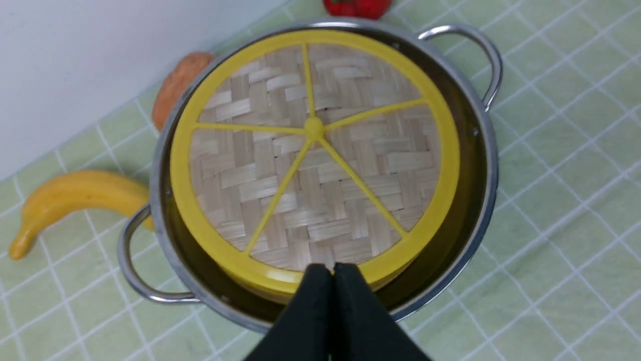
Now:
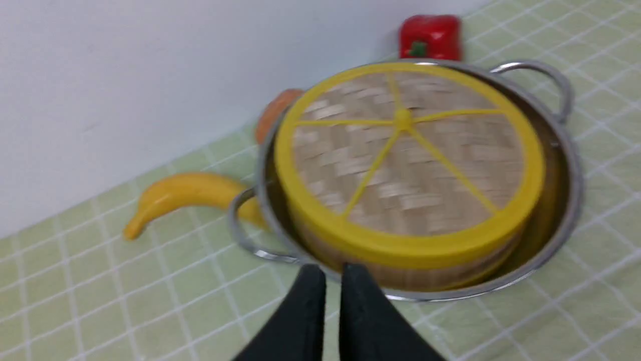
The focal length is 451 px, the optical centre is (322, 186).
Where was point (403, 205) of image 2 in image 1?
[311, 237]
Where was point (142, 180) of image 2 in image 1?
[23, 180]
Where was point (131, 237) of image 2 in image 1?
[19, 256]
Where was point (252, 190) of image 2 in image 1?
[148, 209]
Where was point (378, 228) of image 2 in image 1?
[285, 269]
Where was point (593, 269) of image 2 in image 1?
[506, 260]
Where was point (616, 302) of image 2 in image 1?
[525, 293]
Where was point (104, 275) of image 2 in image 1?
out of view
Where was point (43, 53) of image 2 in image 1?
out of view
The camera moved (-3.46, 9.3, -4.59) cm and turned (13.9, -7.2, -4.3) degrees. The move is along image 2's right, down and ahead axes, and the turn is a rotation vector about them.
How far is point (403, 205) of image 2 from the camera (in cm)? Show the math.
In image 1: (311, 237)
Lens distortion: small
With the camera's turn undone = (311, 237) rotated by (-13.9, 7.2, 4.3) degrees = (361, 355)
Parallax in y = 355 - 205 = 150 px
Pixels from centre = 355 - 186 = 169 px
Depth = (focal length * move down - pixels from centre * move ahead) / parallax = (451 * 9.3 - 169 * (-4.59)) / 150 = (4194.3 - (-775.71)) / 150 = 4970.01 / 150 = 33.1 cm
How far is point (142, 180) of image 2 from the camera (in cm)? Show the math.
In image 1: (23, 180)
Lens distortion: small
With the camera's turn undone = (23, 180) rotated by (-13.9, 7.2, 4.3) degrees = (91, 268)
Parallax in y = 268 - 180 = 88 px
Pixels from centre = 268 - 186 = 82 px
Depth = (focal length * move down - pixels from centre * move ahead) / parallax = (451 * 9.3 - 82 * (-4.59)) / 88 = (4194.3 - (-376.38)) / 88 = 4570.68 / 88 = 51.9 cm
